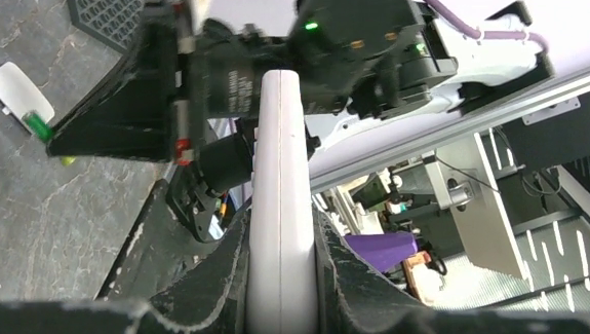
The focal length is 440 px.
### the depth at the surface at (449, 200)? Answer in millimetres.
1051 millimetres

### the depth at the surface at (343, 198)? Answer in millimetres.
1436 millimetres

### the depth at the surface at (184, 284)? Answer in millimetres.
86 millimetres

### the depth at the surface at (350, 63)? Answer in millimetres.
253 millimetres

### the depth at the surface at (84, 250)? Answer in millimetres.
329 millimetres

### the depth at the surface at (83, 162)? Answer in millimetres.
363 millimetres

